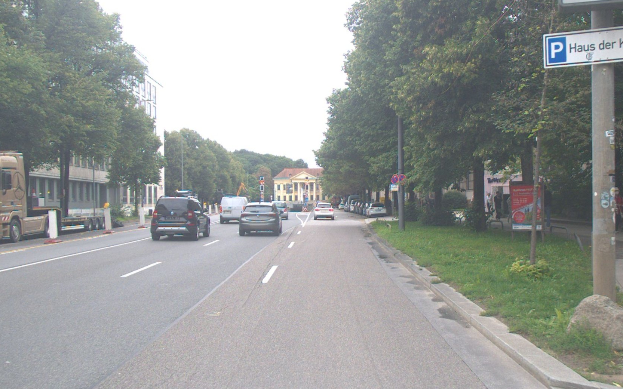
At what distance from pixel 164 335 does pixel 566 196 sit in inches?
1241

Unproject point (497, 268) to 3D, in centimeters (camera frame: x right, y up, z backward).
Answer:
(350, -133, -1125)

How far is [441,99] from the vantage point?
1582 centimetres

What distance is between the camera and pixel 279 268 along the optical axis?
14126 millimetres

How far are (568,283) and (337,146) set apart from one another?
78.7ft

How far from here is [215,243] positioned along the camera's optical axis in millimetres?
22621

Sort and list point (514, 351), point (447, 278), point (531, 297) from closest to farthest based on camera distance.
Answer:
1. point (514, 351)
2. point (531, 297)
3. point (447, 278)

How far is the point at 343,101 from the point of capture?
33.0 meters

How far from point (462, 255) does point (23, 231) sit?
21.0 m

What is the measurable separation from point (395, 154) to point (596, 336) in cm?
2299

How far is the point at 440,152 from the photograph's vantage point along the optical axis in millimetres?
17757

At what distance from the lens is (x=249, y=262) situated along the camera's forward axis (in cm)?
1553

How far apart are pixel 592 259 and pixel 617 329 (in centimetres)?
780

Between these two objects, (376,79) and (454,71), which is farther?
(376,79)

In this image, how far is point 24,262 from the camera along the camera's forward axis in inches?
619

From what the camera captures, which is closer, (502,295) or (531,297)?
(531,297)

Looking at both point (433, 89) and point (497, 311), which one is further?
point (433, 89)

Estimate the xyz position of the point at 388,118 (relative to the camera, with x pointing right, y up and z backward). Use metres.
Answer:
(3.85, 3.63, -30.06)

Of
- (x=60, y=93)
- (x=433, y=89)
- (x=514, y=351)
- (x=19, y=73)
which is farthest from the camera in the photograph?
(x=60, y=93)

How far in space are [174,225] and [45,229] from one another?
10.3 meters

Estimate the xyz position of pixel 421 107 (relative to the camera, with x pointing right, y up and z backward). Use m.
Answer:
(2.92, 2.21, -15.94)

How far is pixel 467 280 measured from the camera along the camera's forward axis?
10143 millimetres

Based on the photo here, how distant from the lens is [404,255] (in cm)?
1610
